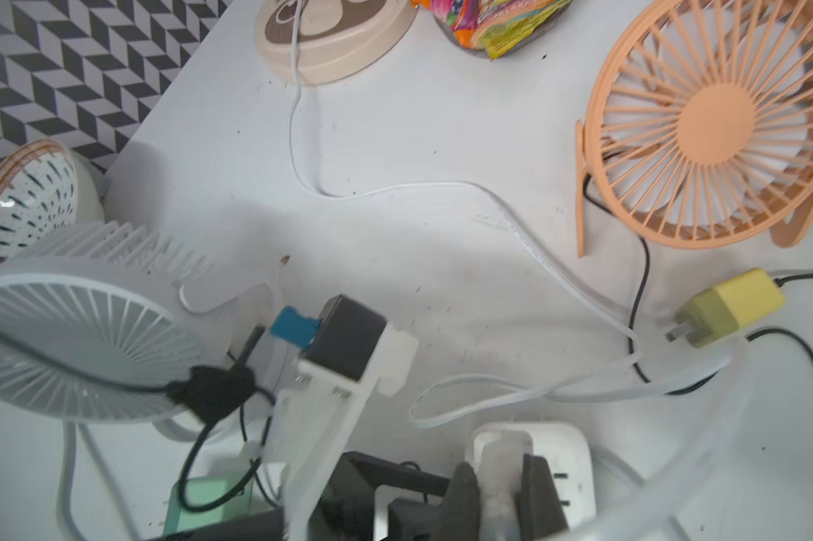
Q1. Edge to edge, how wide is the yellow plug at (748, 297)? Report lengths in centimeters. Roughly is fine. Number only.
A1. 3

